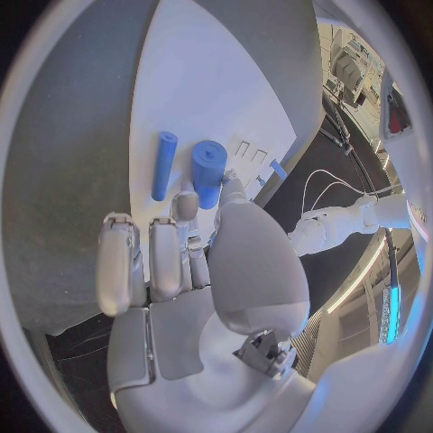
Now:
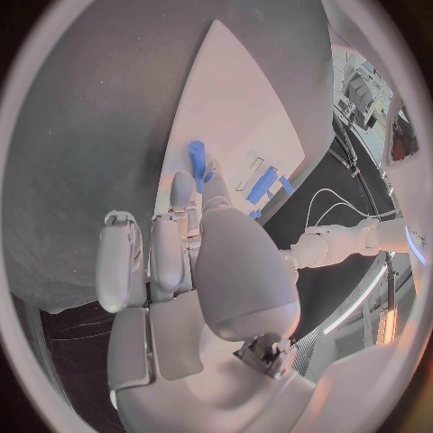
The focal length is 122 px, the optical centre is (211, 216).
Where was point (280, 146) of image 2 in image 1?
[267, 127]
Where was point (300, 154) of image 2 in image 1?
[291, 136]
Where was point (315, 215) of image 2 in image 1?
[310, 197]
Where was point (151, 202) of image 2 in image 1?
[125, 209]
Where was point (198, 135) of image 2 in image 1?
[164, 124]
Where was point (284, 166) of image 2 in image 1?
[274, 149]
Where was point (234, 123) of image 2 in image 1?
[208, 103]
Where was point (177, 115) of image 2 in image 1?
[133, 106]
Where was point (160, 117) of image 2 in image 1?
[115, 113]
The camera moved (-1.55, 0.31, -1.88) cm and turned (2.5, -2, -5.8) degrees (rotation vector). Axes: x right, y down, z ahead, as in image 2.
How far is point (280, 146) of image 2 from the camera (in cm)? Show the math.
In image 1: (267, 127)
Lens distortion: too large to triangulate
Estimated depth ~ 18.9 cm
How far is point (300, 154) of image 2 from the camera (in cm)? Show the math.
In image 1: (291, 136)
Lens distortion: too large to triangulate
Estimated depth ~ 27.3 cm
